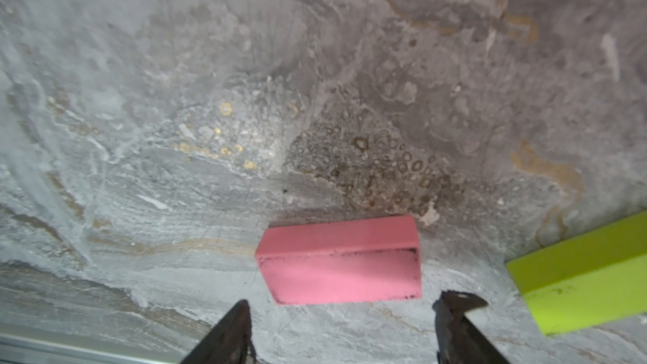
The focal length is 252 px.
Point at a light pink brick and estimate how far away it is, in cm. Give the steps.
Location: (340, 260)
Opposite edges: (258, 266), (420, 256)
Size in pixels = √((420 - 258)² + (266 - 256)²) = 162 px
True size ≈ 5.7 cm
Depth = focal length × true size / size in pixels = 252 × 5.7 / 162 = 8.9 cm
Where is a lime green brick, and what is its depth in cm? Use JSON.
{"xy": [619, 269], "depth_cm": 8.1}
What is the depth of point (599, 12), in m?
0.061
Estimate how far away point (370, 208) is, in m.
0.095
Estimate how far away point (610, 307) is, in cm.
8.9
